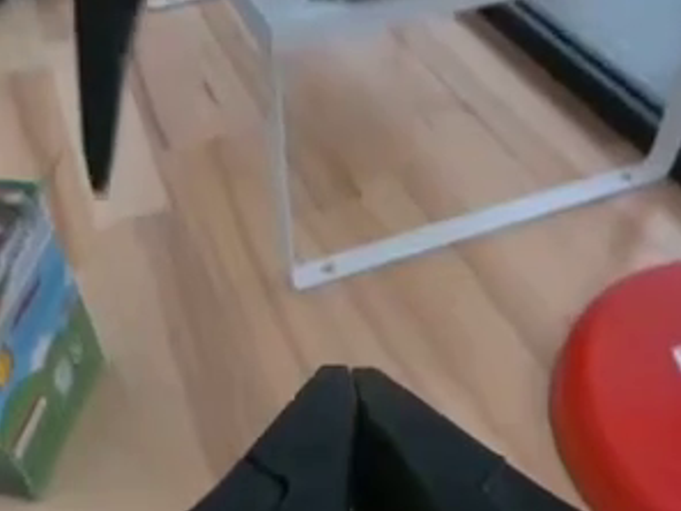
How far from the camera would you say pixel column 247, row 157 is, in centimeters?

Its depth is about 42.0 cm.

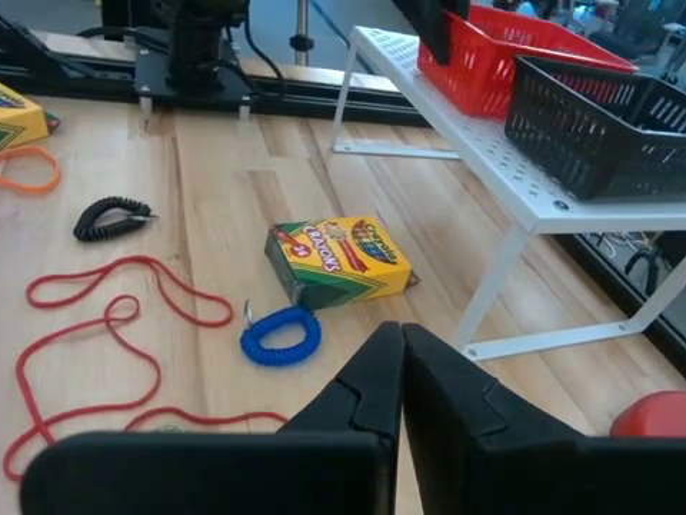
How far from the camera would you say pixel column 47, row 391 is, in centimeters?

Its depth is about 26.0 cm.

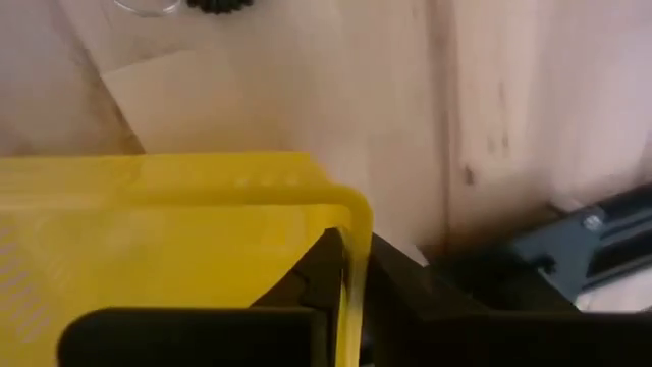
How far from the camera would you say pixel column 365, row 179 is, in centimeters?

Its depth is about 17.4 cm.

